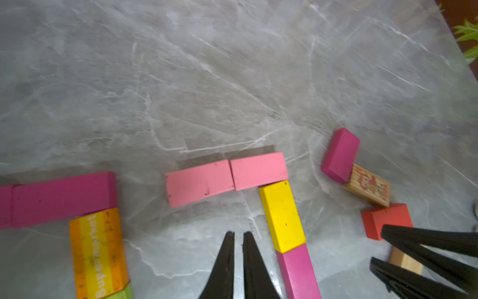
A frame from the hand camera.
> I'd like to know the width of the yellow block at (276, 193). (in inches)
1.3
